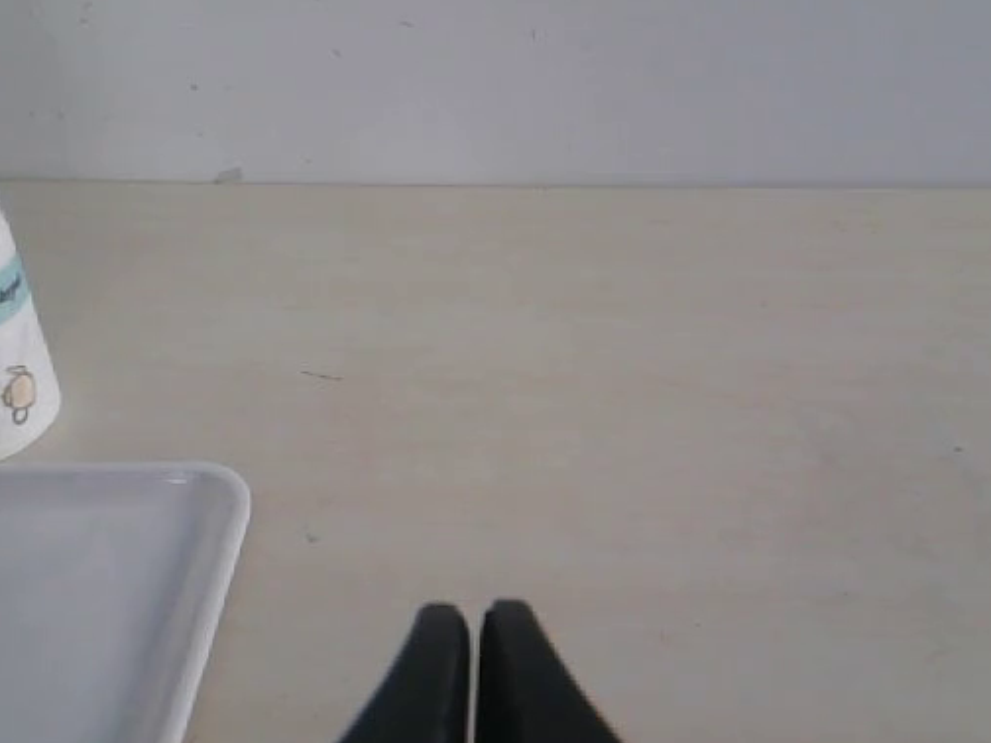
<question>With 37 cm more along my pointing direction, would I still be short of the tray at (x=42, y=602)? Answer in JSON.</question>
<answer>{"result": false}</answer>
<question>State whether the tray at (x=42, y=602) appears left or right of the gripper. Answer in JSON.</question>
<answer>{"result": "left"}</answer>
